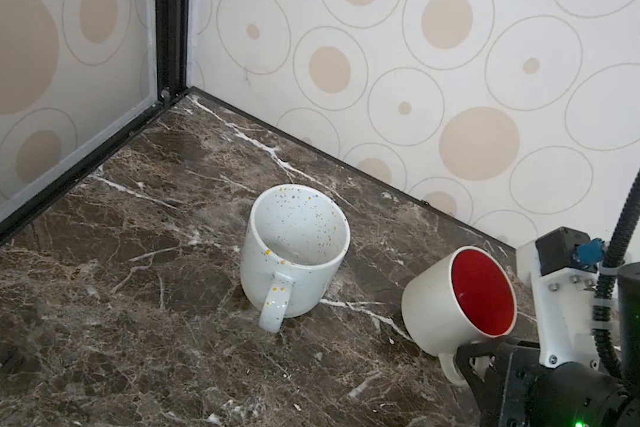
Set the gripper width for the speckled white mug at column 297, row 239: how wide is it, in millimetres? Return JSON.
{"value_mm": 79}
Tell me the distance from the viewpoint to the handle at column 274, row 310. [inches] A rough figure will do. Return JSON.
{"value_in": 12}
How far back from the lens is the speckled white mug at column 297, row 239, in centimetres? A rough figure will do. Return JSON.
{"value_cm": 42}
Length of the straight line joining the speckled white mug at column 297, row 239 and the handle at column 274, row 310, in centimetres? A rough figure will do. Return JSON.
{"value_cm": 12}
